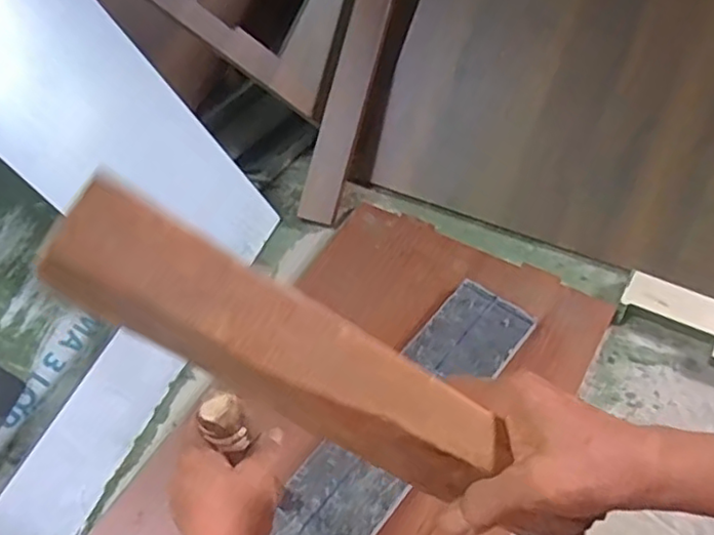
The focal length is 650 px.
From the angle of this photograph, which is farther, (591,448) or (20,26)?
(20,26)

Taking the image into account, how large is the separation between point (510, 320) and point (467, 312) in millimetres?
49

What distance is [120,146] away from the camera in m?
0.732

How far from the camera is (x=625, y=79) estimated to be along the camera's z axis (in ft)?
2.726

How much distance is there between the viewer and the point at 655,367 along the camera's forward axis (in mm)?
729

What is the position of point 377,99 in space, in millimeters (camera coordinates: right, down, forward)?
(28, -238, 924)

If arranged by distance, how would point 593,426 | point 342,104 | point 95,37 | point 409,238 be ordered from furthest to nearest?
point 342,104 → point 409,238 → point 95,37 → point 593,426

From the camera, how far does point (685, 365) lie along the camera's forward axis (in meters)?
0.738

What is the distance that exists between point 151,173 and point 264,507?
46.7cm

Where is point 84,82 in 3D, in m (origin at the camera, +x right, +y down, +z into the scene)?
(-0.296, -0.201, 0.710)

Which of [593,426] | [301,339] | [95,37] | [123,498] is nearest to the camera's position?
[301,339]

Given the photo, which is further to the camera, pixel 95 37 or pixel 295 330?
pixel 95 37

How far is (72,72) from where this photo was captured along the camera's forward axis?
27.60 inches

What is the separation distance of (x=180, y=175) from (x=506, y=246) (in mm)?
417

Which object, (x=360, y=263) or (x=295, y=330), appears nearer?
(x=295, y=330)

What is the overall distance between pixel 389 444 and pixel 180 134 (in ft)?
1.863

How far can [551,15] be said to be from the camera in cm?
86.5

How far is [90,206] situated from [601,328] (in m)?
0.624

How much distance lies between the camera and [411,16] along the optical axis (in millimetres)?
912

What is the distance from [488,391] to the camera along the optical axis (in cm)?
34.6

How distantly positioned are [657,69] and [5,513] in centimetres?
86.7

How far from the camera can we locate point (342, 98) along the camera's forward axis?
0.909 meters

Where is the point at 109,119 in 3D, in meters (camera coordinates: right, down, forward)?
(-0.275, -0.165, 0.726)
